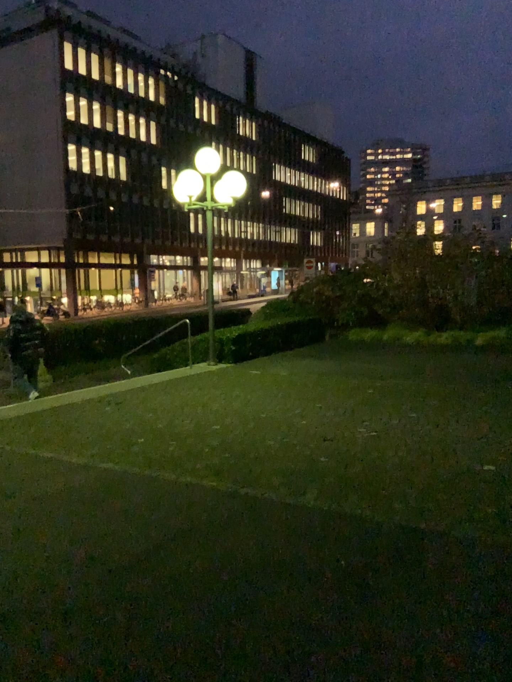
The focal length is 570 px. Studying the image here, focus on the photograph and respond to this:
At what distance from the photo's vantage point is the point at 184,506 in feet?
13.5

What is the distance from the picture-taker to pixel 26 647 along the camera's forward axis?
2557 mm

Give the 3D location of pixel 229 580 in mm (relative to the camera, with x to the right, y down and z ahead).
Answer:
(-138, 1341, 3082)

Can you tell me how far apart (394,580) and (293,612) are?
0.61 metres

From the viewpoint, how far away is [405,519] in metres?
3.79

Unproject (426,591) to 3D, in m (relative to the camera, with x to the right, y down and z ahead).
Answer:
(0.88, 1.32, 2.91)

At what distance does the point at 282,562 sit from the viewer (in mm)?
3271

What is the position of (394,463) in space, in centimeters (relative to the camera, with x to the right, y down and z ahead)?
(119, 111, 486)

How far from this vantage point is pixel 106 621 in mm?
2748

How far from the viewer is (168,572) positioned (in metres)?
3.19

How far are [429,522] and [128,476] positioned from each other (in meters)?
2.44

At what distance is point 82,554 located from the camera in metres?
3.43

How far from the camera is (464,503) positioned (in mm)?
4027

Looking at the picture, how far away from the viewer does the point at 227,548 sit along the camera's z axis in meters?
3.45
